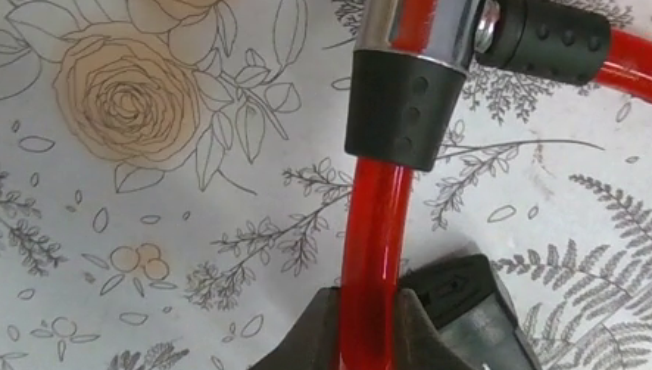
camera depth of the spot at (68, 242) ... 7.8 inches
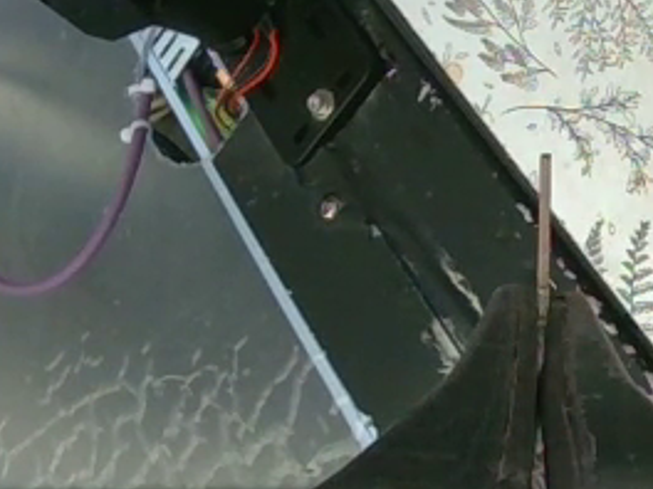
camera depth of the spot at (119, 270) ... 24.1 inches
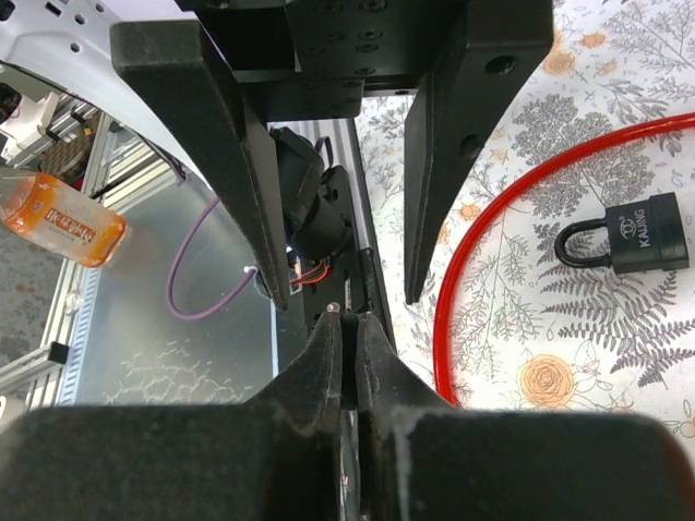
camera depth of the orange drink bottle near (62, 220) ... 27.0 inches
